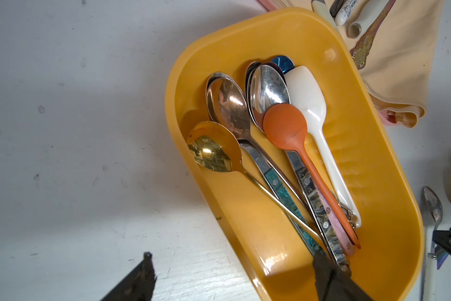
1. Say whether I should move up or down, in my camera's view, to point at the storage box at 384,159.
up
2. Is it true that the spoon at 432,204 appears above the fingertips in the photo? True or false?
true
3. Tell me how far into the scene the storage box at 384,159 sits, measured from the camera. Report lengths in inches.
6.8 in
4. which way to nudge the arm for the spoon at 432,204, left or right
right
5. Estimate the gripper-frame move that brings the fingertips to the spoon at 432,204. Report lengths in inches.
12.3 in right, 3.9 in down, 6.5 in forward
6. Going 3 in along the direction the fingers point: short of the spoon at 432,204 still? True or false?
true
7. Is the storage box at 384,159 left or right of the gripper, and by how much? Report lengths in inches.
5.6 in right
